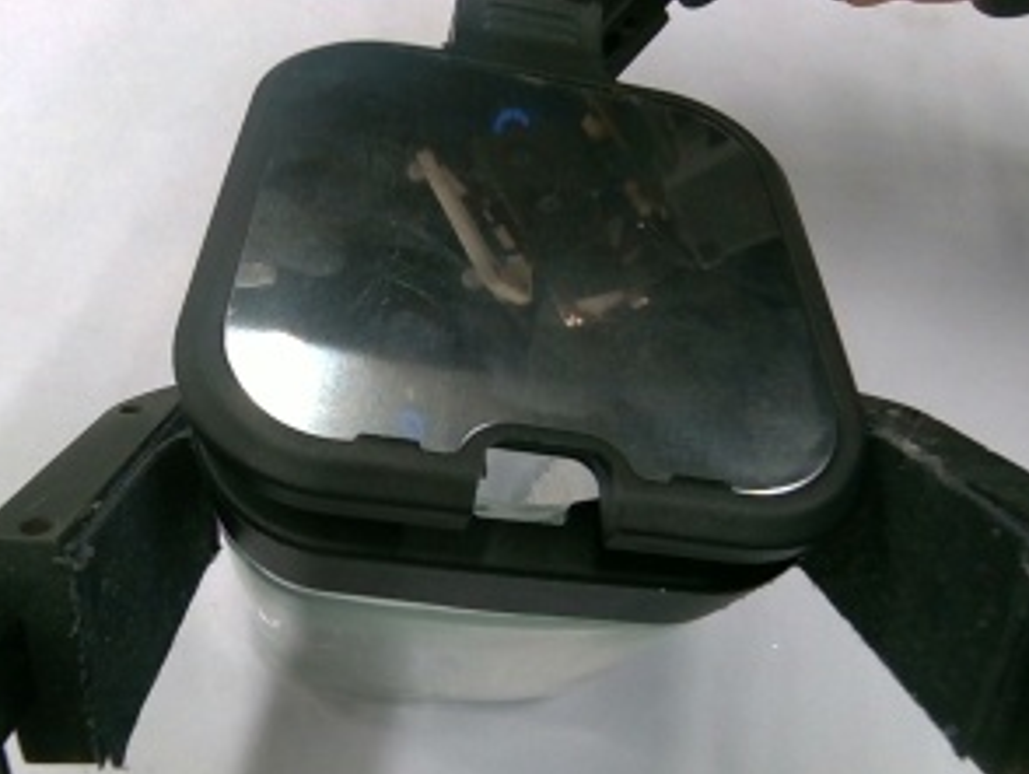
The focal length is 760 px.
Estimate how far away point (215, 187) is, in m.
0.21
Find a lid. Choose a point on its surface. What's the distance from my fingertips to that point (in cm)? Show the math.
Where the fingertips would meet: at (494, 430), depth ≈ 11.2 cm
Lid: at (505, 267), depth ≈ 8.1 cm
Forward = object depth - fingertip depth = 8.1 - 11.2 = -3.1 cm
Right of the fingertips ≈ -0.2 cm
Down from the fingertips ≈ -1.8 cm
Straight-line distance = sqrt(forward^2 + right^2 + down^2) = sqrt((-3.1)^2 + (-0.2)^2 + (-1.8)^2) = 3.6 cm
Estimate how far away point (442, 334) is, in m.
0.08
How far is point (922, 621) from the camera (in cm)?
7.9
